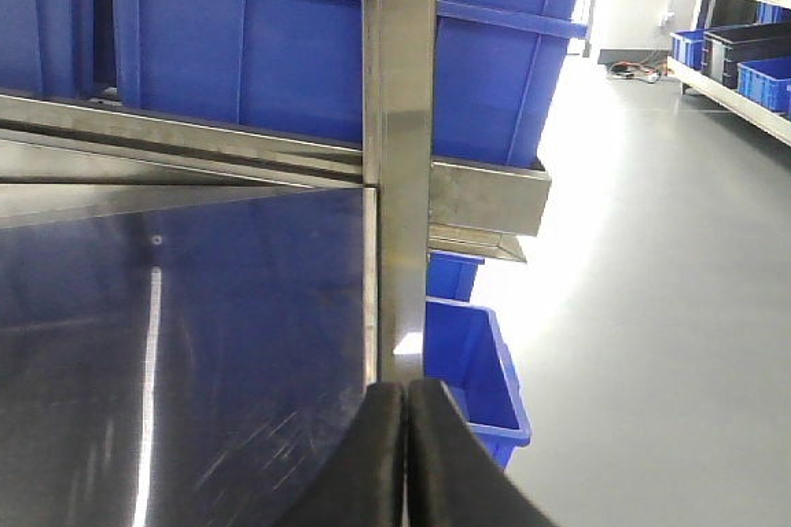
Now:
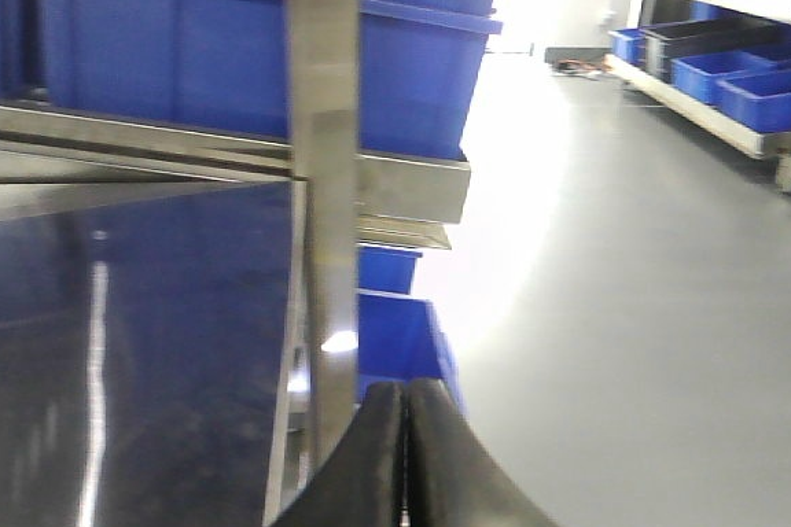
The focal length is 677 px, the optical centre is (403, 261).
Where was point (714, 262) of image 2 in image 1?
[782, 276]
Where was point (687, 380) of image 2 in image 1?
[754, 401]
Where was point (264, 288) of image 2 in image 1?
[340, 302]
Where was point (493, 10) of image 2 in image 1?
[577, 11]
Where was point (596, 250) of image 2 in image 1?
[656, 260]
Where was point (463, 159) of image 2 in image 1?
[541, 169]
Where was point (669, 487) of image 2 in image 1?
[735, 514]
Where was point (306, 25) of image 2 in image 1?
[384, 26]
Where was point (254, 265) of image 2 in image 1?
[328, 276]
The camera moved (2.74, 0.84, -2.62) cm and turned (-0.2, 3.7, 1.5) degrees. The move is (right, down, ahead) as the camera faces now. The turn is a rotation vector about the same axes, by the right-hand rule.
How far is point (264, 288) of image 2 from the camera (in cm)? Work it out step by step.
Match in image 1: (340, 302)
Lens distortion: small
With the camera's turn undone = (340, 302) rotated by (0.2, -3.7, -1.5) degrees = (297, 302)
Disparity in x = 297 - 264 = 33 px
Pixels from centre = 297 - 403 = -106 px
Depth = (focal length * move right - pixels from centre * move ahead) / disparity = (677 * 2.74 - (-106) * (-2.62)) / 33 = (1854.98 - 277.72) / 33 = 1577.26 / 33 = 47.8 cm
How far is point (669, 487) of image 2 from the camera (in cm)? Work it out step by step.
Match in image 1: (735, 514)
Lens distortion: small
With the camera's turn undone = (735, 514) rotated by (0.2, -3.7, -1.5) degrees = (688, 496)
Disparity in x = 688 - 669 = 19 px
Pixels from centre = 688 - 403 = 285 px
Depth = (focal length * move right - pixels from centre * move ahead) / disparity = (677 * 2.74 - 285 * (-2.62)) / 19 = (1854.98 - (-746.7)) / 19 = 2601.68 / 19 = 136.9 cm
